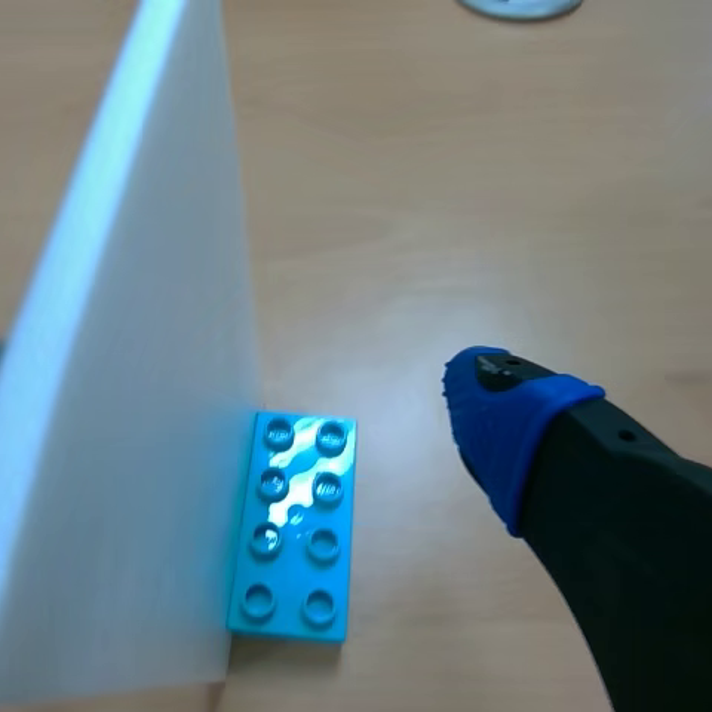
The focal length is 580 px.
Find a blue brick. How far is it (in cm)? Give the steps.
Location: (291, 527)
Edges: (286, 638), (304, 416)
Span in pixels = √((304 − 286)² + (638 − 416)²) = 223 px
True span ≈ 6.6 cm
Distance = focal length × true span ÷ span in pixels = 580 × 6.6 ÷ 223 = 17.2 cm
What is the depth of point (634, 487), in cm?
7.4
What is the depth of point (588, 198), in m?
0.28
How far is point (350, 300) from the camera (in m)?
0.25
